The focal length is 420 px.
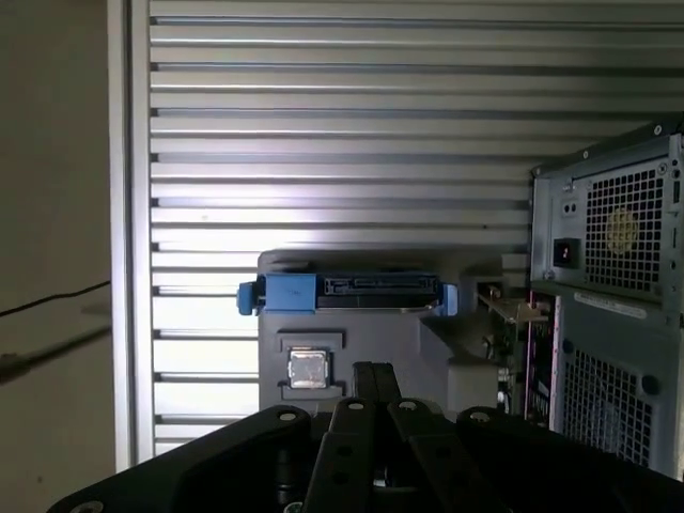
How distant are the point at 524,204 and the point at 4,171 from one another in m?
1.378

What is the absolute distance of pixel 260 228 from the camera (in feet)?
1.240

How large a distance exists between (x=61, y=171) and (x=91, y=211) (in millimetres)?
138

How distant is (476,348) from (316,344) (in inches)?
5.59

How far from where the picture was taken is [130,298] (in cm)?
38.2

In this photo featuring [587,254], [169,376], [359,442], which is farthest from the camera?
[169,376]

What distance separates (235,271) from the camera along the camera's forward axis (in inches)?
14.94

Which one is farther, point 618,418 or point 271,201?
point 271,201

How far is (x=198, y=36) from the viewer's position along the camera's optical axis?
0.369 meters

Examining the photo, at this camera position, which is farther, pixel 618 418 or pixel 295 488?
pixel 618 418

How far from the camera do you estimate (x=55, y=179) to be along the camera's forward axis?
46.13 inches

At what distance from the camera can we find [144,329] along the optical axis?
0.380m

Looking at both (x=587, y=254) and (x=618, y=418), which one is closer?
(x=618, y=418)

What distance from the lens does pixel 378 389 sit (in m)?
0.140

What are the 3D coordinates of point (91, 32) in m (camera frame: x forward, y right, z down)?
(1.162, -0.700, -0.637)

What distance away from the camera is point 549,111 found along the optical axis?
37.5 cm

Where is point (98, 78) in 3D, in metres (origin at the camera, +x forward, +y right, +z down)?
(1.165, -0.680, -0.510)

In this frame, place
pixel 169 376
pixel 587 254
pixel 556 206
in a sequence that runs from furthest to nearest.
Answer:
1. pixel 169 376
2. pixel 556 206
3. pixel 587 254

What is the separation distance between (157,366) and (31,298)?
1.072 m

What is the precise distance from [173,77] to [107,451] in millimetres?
1219

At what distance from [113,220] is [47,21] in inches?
46.17

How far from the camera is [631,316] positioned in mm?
245

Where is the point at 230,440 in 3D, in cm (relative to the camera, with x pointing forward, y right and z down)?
(10.1, -2.7, 4.3)
